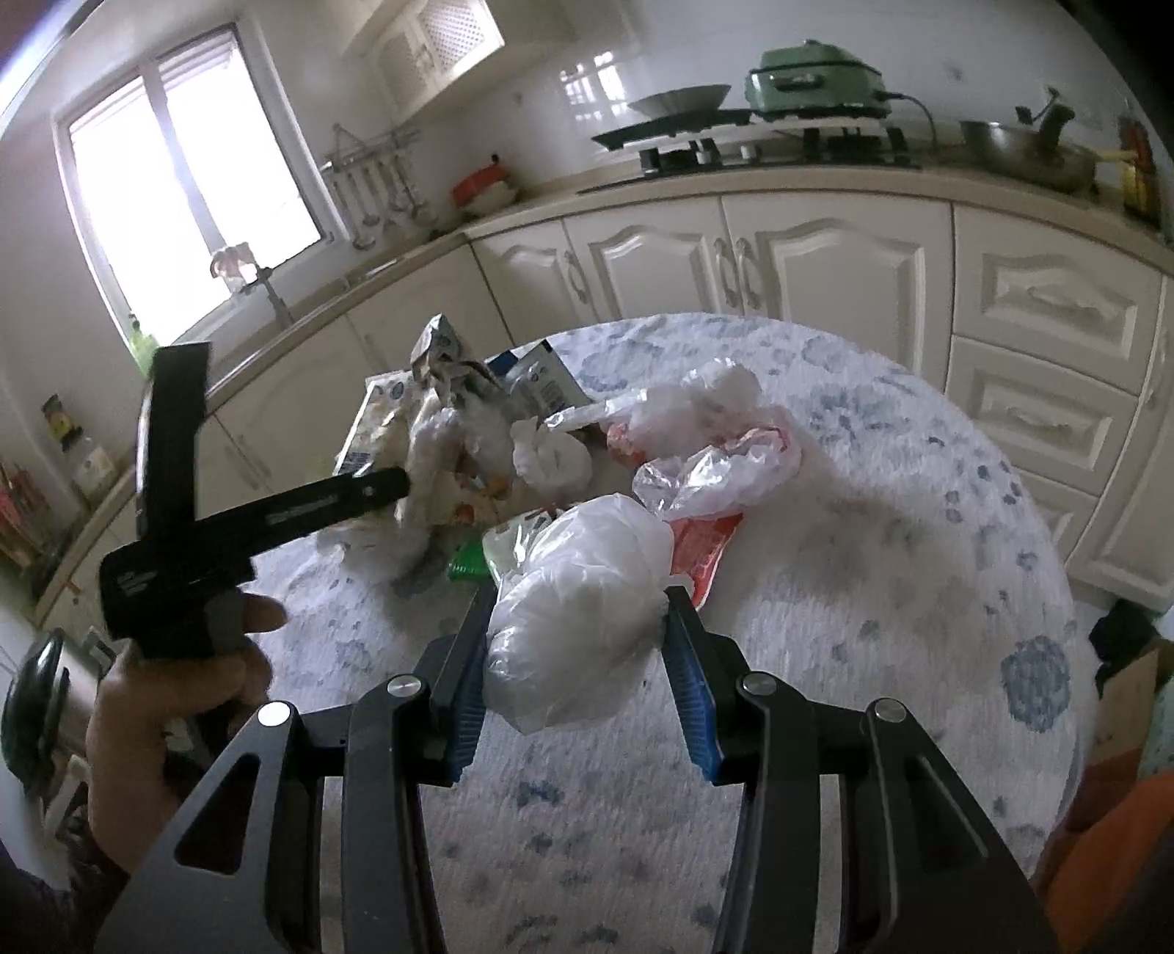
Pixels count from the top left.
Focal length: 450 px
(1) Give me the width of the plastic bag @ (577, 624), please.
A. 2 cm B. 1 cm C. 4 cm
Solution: C. 4 cm
